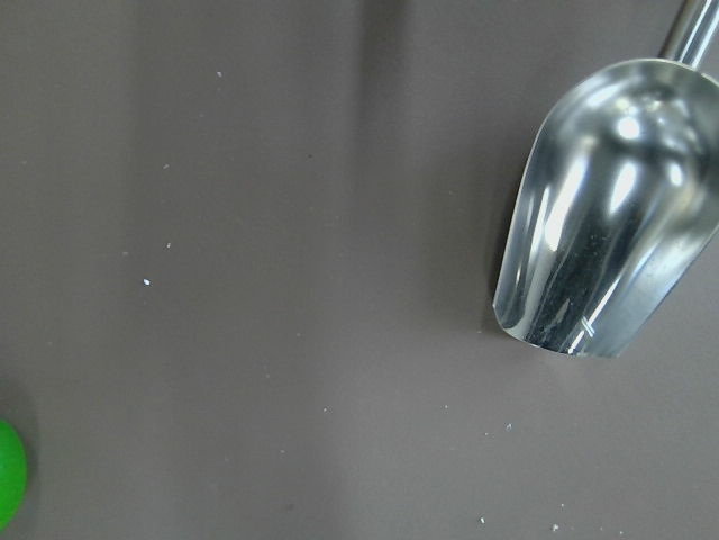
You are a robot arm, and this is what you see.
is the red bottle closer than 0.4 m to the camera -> I don't see a red bottle.
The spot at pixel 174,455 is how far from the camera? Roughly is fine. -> 0.29 m
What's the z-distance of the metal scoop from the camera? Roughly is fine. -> 0.25 m
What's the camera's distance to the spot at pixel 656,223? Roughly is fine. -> 0.25 m
